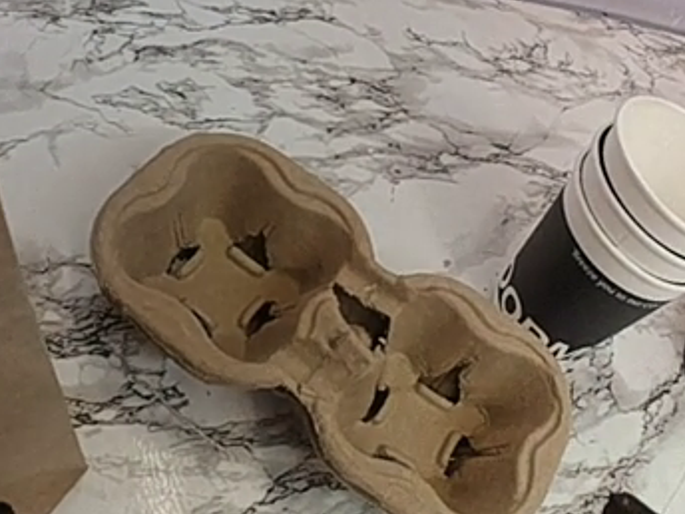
The distance from the camera to the surface at <255, 433> comes out to 29.7 centimetres.
The z-distance from the camera to the surface at <216, 156> is 29.5 centimetres.
The surface at <216, 156> and the surface at <606, 138> sit about 17.8 centimetres from each other.
Of the surface at <676, 110> and the surface at <325, 112>, the camera is farther from the surface at <325, 112>.
Between the surface at <405, 156> and the surface at <606, 138>, the greater distance from the camera belongs to the surface at <405, 156>.
The surface at <676, 110> lies at a distance from the surface at <405, 156> of about 18.0 centimetres.
From the viewpoint of this photo, the surface at <618, 4> is 68.7 centimetres away.
The actual distance between the surface at <618, 4> and the surface at <325, 112> is close to 46.2 centimetres.
